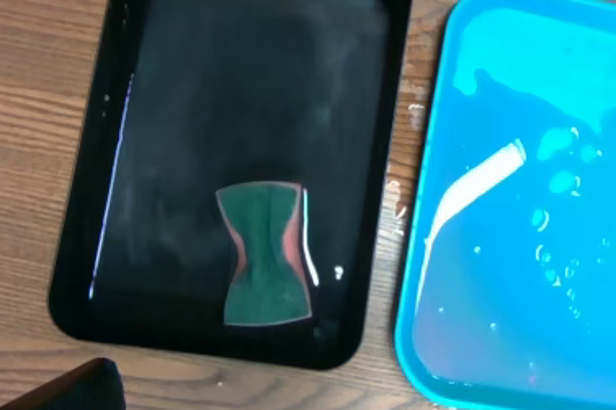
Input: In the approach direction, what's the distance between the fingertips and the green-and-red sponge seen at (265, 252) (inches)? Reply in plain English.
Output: 8.5 inches in the pointing direction.
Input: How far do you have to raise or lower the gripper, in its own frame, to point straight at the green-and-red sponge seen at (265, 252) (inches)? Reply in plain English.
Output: It's 4.1 inches down.
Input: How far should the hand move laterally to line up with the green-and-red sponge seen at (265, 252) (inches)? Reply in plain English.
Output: 2.9 inches left, more or less.
